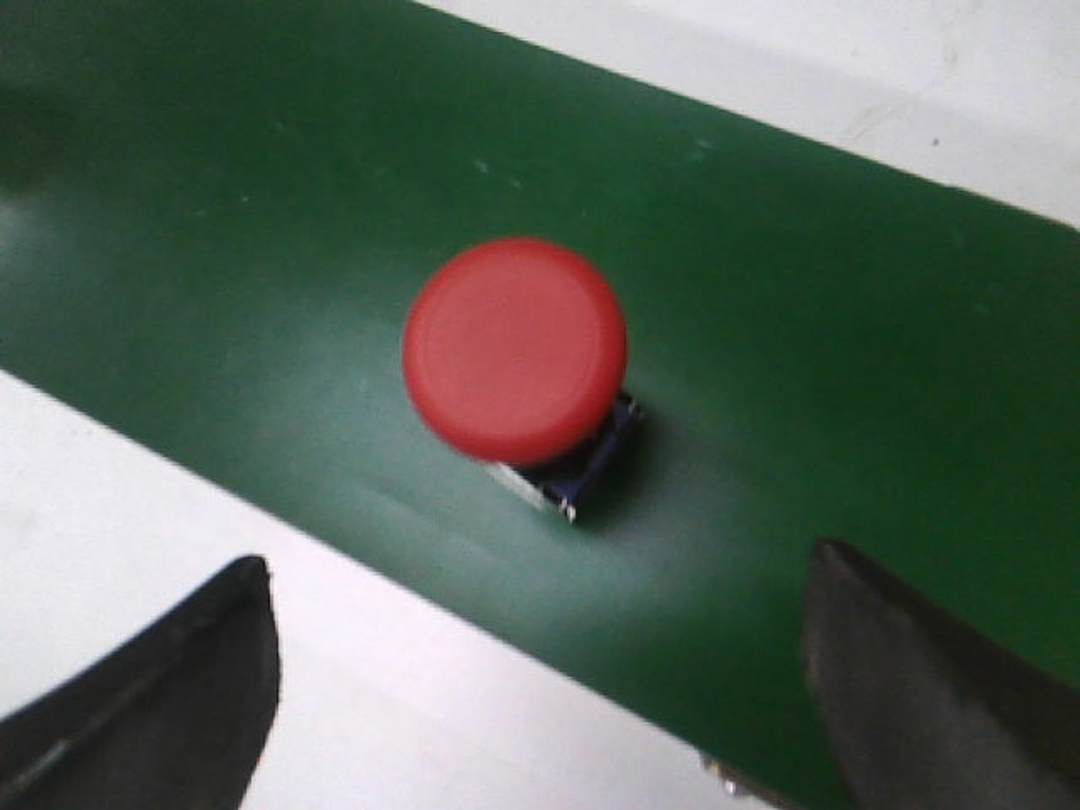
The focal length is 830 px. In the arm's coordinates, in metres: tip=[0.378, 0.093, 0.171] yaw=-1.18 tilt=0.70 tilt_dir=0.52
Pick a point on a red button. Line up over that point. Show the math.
Red button: pixel (515, 329)
Where the gripper would land: (591, 636)
Error right in the image ~ -0.005 m
Error up in the image ~ 0.040 m
Image right, in the arm's axes = (cos(yaw), sin(yaw)) = (cos(-1.18), sin(-1.18)) = (0.381, -0.925)
Image up, in the arm's axes = (-sin(yaw), cos(yaw)) = (0.925, 0.381)
Move = error right * image right + error up * image up = -0.005 * (0.381, -0.925) + 0.040 * (0.925, 0.381) = (0.035, 0.020) m
Goal = tip + move = (0.378, 0.093) + (0.035, 0.020) = (0.413, 0.113) m
Distance to move = sqrt(0.035**2 + 0.020**2) = 0.040 m
Already lined up (within 0.02 m)? 0.040 >= 0.02, so no
